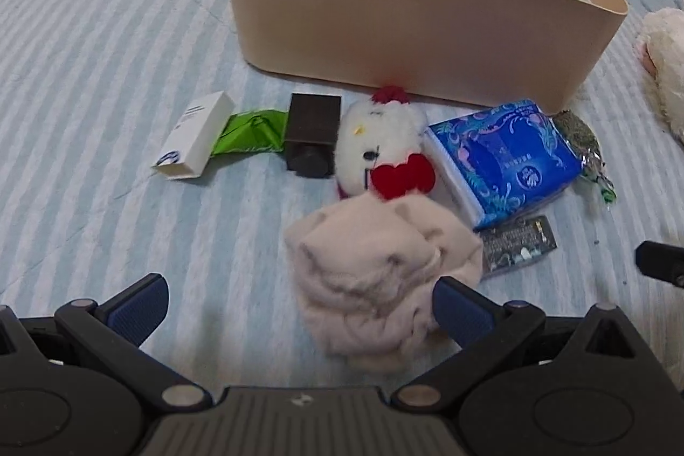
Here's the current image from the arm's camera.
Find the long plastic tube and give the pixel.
I can't spot any long plastic tube.
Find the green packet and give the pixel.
(250,134)
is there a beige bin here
Yes
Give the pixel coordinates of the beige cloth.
(377,283)
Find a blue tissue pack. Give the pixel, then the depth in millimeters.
(504,159), 216 mm
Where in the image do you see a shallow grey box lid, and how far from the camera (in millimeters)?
I can't spot any shallow grey box lid.
